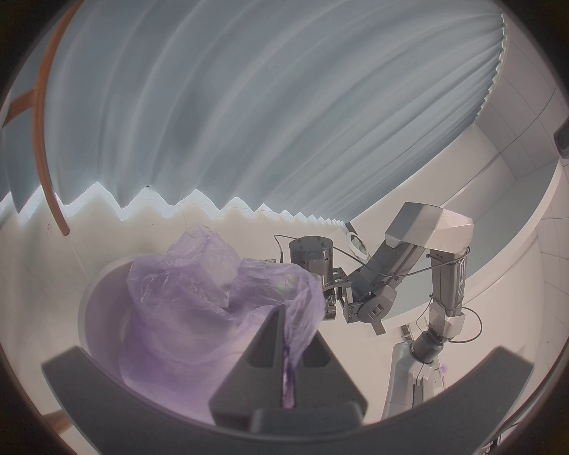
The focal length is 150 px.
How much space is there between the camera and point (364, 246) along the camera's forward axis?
6.761 feet

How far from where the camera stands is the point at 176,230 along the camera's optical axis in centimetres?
48.0

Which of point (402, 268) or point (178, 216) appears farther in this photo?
point (178, 216)

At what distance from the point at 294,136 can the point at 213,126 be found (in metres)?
0.368

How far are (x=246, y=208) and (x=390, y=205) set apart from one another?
6.779 ft

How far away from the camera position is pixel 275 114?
16.14 inches

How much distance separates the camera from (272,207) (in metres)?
0.945

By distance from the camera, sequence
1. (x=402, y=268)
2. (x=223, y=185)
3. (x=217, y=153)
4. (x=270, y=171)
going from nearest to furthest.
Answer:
(x=402, y=268)
(x=217, y=153)
(x=223, y=185)
(x=270, y=171)

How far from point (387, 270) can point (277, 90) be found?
21.14 inches

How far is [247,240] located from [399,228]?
61.7cm

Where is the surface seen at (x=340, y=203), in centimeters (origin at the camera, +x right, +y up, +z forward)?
(54.0, 23.6, 141.8)

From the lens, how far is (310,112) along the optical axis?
1.306 ft

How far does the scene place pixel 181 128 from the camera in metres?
0.318

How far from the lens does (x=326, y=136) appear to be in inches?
22.24

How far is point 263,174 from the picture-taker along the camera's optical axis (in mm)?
693

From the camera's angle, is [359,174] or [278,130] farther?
[359,174]

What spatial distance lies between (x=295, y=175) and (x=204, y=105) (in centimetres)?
57.1

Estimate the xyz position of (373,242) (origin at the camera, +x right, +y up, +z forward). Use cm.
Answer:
(134.5, -20.6, 209.3)

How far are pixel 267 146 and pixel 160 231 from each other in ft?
1.511

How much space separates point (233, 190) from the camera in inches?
23.08

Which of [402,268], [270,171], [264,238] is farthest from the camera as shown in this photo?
[264,238]

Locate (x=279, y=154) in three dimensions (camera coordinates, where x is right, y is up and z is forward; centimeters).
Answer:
(-2.1, 32.4, 63.4)
